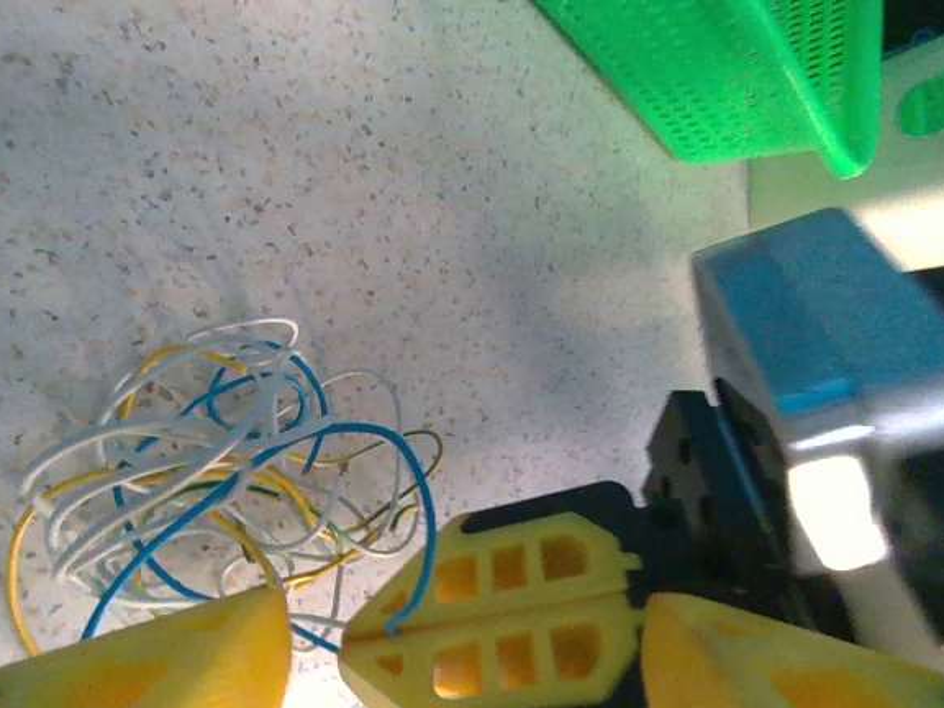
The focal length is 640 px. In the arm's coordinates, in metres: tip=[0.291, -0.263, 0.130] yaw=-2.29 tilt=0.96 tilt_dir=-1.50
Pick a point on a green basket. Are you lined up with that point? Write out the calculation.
Green basket: at (730, 77)
Spot straight below the gripper: (166, 561)
Offset right in the picture ≈ 0.215 m
Offset up in the picture ≈ 0.214 m
Picture right, in the arm's axes = (cos(yaw), sin(yaw)) = (cos(-2.29), sin(-2.29)) = (-0.659, -0.752)
Picture up, in the arm's axes = (-sin(yaw), cos(yaw)) = (0.752, -0.659)
Move = offset right × picture right + offset up × picture up = 0.215 × (-0.659, -0.752) + 0.214 × (0.752, -0.659) = (0.019, -0.303) m
Goal = tip + move = (0.291, -0.263) + (0.019, -0.303) = (0.310, -0.566) m
Distance to move = √(0.019² + (-0.303)²) = 0.304 m
Lined up (within 0.02 m)? 0.304 ≥ 0.02, so no
